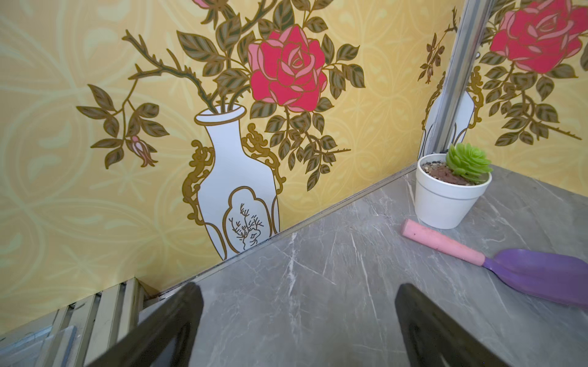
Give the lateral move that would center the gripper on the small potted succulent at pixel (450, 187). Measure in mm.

right 213

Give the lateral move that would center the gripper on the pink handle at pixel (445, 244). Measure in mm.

right 208

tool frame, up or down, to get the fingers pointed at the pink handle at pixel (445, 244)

down

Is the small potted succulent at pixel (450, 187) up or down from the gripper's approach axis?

down

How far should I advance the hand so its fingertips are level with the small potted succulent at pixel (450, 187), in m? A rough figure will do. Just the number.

0.18

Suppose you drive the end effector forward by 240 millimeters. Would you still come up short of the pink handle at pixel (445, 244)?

No.

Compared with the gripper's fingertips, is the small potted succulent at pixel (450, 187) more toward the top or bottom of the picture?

Top.

